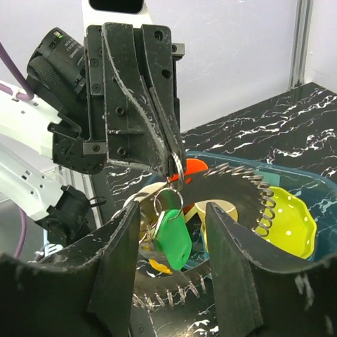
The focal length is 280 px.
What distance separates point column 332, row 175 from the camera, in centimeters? Roughly 58.0 centimeters
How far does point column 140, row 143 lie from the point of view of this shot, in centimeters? Roughly 18.4 centimeters
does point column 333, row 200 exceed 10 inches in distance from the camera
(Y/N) Y
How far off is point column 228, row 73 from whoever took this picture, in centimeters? Roughly 81.3 centimeters
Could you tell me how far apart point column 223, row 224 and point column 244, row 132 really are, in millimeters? Roughly 676 millimeters
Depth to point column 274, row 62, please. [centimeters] Roughly 84.3 centimeters
